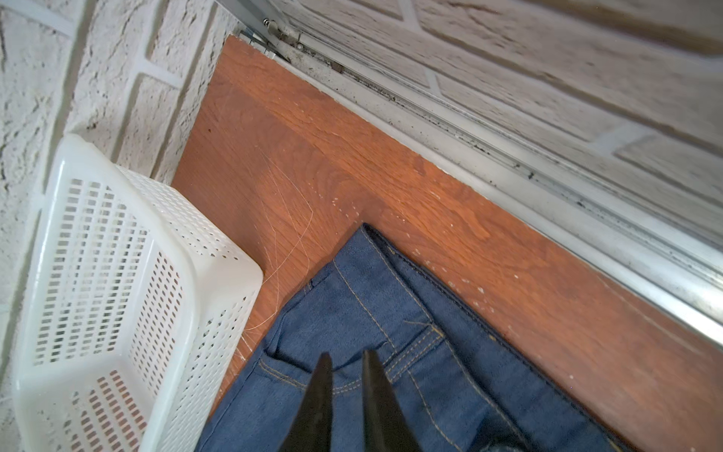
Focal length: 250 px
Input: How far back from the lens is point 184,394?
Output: 0.215 metres
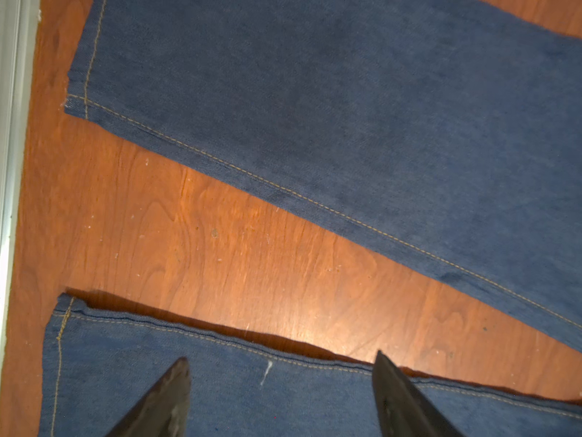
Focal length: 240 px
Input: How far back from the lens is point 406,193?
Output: 0.191 metres
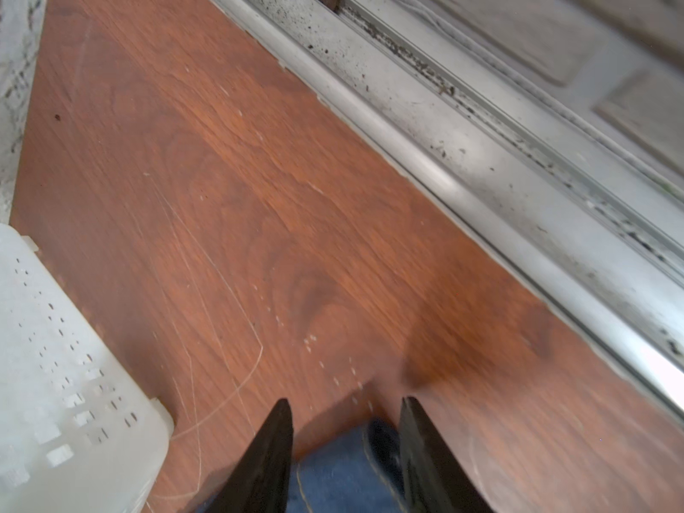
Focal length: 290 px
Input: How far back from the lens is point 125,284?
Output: 0.168 metres
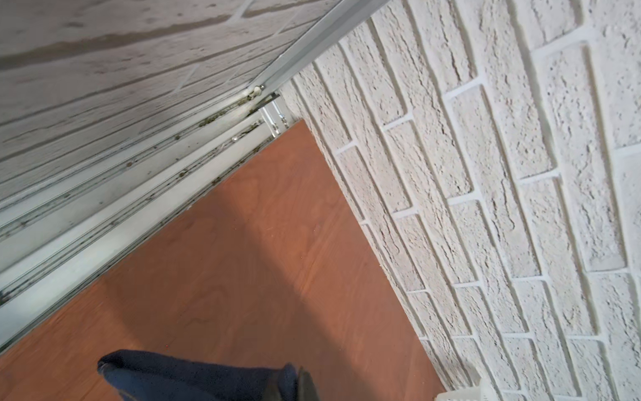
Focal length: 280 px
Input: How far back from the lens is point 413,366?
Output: 0.608 metres
